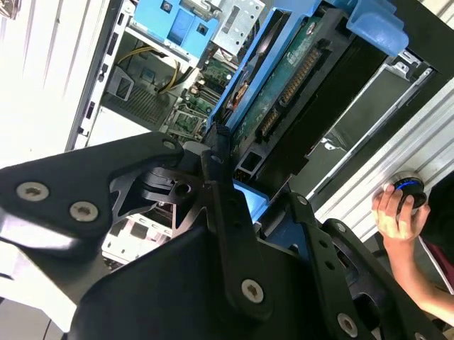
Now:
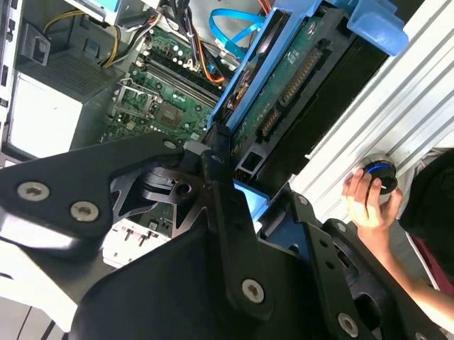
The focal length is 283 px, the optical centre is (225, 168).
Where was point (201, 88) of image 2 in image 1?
hidden
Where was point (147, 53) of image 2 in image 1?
[203, 82]
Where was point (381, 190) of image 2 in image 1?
[413, 206]
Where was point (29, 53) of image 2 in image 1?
[114, 90]
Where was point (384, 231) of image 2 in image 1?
[411, 242]
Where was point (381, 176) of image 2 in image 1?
[413, 192]
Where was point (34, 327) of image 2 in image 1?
[58, 330]
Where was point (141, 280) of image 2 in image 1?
on the gripper
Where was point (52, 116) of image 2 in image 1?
hidden
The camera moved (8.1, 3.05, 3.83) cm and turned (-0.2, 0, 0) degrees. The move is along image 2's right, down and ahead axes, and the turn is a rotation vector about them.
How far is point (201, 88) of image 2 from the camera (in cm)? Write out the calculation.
In image 1: hidden, so can't triangulate
Estimated depth ~ 45.9 cm
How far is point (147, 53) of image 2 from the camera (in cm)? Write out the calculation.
In image 1: (203, 82)
Lens distortion: small
Corrected for the turn = (203, 82) rotated by (0.2, 0, 0) degrees = (203, 81)
Parallax in x = 203 - 147 = 56 px
Pixels from centre = 203 - 225 = -22 px
Depth = (focal length * move right - pixels from centre * move ahead) / parallax = (283 * 8.1 - (-22) * 3.83) / 56 = (2292.3 - (-84.26)) / 56 = 2376.56 / 56 = 42.4 cm
